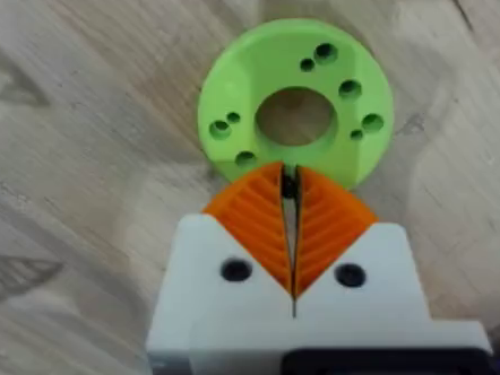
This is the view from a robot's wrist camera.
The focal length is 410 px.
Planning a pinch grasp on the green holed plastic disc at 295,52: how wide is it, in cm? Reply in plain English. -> A grasp on the green holed plastic disc at 295,52 requires a jaw opening of about 8.4 cm.
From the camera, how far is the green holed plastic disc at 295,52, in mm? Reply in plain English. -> Seen from the camera, the green holed plastic disc at 295,52 lies at a depth of 170 mm.
